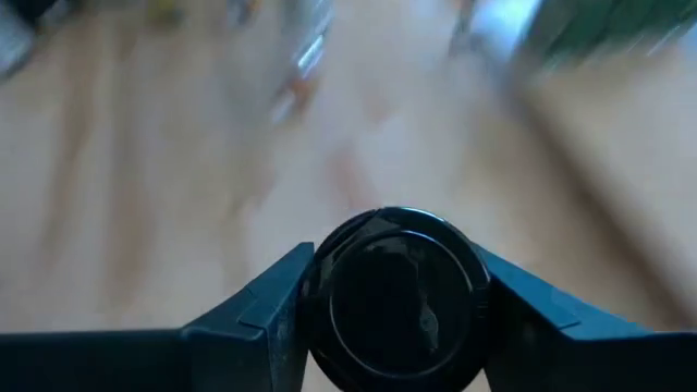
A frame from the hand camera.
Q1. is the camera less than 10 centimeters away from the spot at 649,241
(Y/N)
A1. N

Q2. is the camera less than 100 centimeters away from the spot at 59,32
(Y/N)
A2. Y

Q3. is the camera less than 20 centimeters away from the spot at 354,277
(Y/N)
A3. Y

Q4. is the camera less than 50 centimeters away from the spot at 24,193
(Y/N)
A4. Y

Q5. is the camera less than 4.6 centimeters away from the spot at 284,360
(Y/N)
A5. N

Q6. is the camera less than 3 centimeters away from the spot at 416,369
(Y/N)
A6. N

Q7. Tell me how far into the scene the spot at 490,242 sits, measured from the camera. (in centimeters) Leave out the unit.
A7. 29

